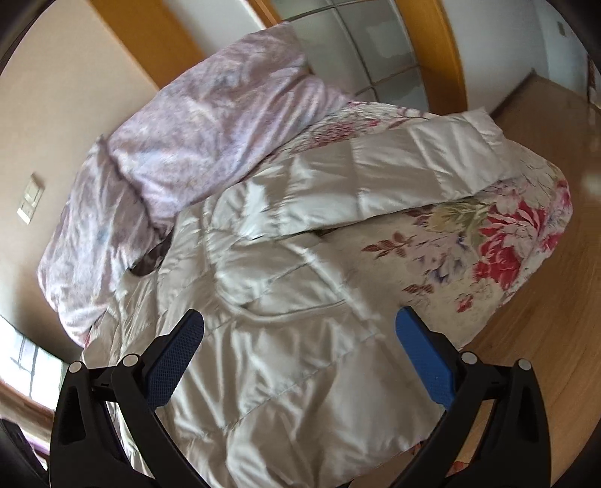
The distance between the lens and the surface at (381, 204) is 0.234 m.
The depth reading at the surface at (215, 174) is 0.481 m.
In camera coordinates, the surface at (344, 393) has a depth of 0.133 m.
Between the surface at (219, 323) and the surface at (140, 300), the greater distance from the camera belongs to the surface at (140, 300).
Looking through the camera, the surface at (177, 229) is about 0.441 m away.
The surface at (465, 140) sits 0.218 m from the camera.
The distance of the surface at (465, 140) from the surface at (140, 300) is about 0.620 m.
